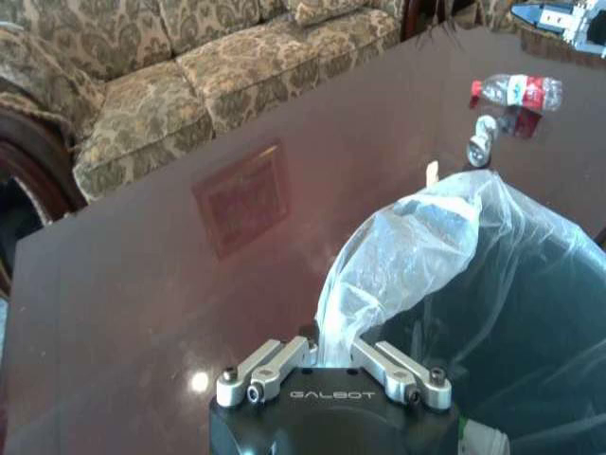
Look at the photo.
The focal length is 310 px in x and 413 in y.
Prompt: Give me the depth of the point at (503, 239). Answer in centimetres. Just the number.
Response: 26.7

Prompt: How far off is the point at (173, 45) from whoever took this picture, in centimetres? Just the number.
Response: 161.0

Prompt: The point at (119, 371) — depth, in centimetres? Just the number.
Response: 52.5

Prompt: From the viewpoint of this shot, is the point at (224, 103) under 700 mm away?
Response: No

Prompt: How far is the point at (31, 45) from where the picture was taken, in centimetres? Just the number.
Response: 110.8

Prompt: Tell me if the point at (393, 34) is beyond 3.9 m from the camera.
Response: No

